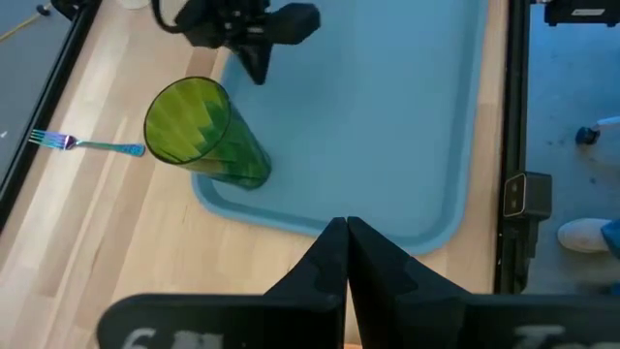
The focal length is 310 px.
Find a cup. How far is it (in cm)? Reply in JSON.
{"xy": [199, 137], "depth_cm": 33.2}
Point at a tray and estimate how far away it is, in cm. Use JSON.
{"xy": [358, 114], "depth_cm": 43.8}
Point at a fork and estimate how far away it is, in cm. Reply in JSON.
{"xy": [52, 140], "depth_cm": 52.3}
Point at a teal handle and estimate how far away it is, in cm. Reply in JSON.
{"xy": [132, 149], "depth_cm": 49.0}
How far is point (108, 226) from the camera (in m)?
0.462
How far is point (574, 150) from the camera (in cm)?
117.2
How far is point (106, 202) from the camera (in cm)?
47.4
